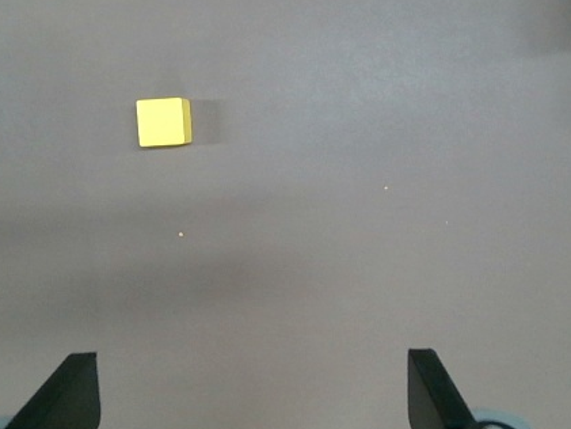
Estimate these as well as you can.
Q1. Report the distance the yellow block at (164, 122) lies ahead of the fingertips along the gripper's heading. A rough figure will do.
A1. Approx. 41cm

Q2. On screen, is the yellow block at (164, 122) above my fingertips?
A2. Yes

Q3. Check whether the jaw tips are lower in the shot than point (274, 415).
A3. No

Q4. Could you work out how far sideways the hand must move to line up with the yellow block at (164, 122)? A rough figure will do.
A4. Left 12cm

